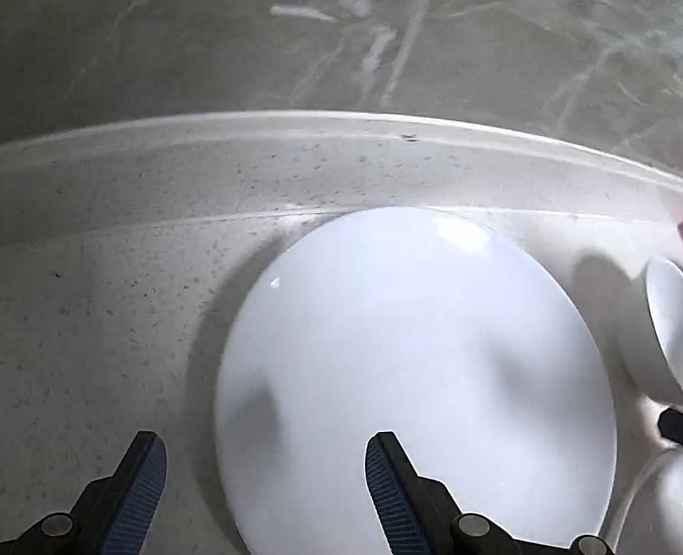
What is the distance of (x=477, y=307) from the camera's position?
0.728ft

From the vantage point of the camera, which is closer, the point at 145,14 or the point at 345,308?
the point at 145,14

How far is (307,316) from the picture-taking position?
7.45 inches

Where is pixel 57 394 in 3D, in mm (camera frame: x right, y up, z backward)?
(-116, -46, -142)

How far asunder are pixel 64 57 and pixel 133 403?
0.138 meters

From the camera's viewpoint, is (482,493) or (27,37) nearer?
(27,37)

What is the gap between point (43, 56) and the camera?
10.7cm

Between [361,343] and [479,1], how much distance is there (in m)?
0.157

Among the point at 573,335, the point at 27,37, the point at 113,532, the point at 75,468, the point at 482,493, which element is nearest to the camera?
the point at 113,532

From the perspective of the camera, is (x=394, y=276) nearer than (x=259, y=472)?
No

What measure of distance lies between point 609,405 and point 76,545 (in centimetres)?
27.4

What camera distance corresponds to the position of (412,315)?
207 millimetres

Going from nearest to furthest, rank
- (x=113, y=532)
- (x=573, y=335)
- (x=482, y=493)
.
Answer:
(x=113, y=532), (x=482, y=493), (x=573, y=335)

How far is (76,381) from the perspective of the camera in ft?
0.484

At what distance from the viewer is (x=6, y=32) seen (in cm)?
9.2

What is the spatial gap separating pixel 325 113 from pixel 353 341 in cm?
10.1

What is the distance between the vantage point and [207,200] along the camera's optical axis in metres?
0.185

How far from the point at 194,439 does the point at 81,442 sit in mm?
48

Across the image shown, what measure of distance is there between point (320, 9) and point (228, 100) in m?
0.052

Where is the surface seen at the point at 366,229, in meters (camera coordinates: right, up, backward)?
(0.012, 0.023, -0.206)

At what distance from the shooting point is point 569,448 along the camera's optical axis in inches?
7.76

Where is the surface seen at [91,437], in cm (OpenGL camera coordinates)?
(-9.8, -6.2, -13.8)

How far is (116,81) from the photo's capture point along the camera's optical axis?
0.129 meters
